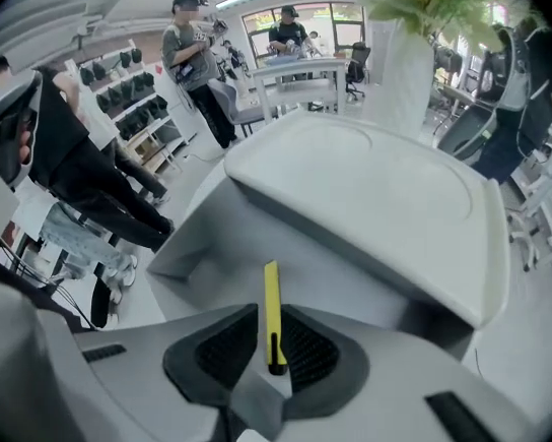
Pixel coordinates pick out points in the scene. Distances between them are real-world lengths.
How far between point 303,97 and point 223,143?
1.043 metres

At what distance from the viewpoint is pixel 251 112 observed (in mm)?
1262

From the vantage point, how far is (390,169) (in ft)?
0.426

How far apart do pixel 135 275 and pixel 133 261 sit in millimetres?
138

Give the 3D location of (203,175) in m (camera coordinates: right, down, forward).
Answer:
(-0.825, -0.532, 1.613)

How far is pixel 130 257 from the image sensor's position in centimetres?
104.0

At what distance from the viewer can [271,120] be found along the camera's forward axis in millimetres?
987

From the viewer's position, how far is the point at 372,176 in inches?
4.98

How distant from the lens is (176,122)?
2040 millimetres

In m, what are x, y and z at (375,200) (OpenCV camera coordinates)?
(0.080, -0.017, 0.111)

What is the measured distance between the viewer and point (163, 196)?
1.527 m

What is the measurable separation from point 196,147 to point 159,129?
0.812 m

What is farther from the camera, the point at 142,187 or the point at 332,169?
the point at 142,187

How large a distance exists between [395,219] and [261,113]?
147.1 centimetres

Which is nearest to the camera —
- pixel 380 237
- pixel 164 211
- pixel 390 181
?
pixel 380 237

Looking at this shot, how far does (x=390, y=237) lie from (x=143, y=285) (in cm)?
151.0

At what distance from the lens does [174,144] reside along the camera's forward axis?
2.119 metres

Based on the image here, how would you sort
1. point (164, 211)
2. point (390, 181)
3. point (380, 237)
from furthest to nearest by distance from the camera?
point (164, 211)
point (390, 181)
point (380, 237)

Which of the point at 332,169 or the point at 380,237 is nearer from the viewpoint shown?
the point at 380,237

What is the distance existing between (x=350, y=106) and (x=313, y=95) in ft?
6.196

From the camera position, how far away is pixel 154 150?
4.723ft

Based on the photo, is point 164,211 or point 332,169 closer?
point 332,169

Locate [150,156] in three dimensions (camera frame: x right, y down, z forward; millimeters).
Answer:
(-1411, -750, 1368)
